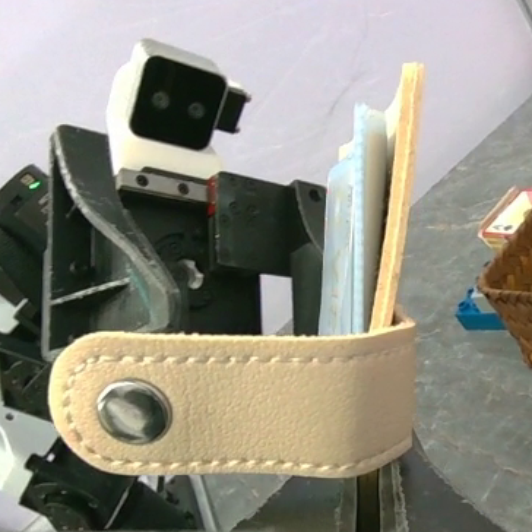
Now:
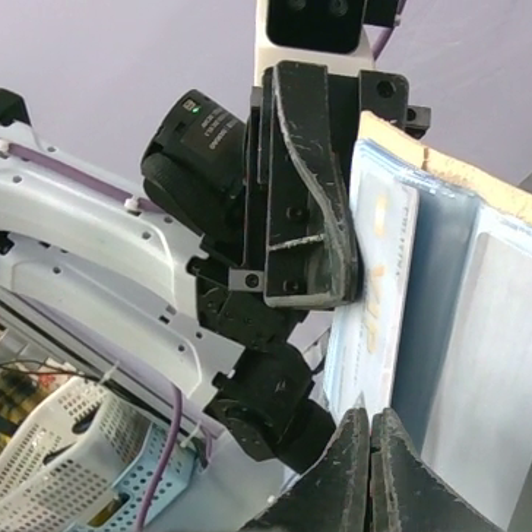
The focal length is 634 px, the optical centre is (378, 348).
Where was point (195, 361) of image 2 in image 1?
[4, 445]
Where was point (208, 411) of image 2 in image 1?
[23, 501]
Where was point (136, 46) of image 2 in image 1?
out of view
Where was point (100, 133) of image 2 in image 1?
out of view
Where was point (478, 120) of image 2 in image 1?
hidden
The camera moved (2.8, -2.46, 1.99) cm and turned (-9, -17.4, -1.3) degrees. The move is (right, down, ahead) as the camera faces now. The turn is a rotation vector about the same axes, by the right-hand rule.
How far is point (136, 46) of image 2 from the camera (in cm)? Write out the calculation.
In image 1: out of view, so can't triangulate
Depth by eye ≈ 69.1 cm
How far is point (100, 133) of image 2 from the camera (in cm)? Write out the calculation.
In image 1: out of view, so can't triangulate
Depth by eye ≈ 72.5 cm
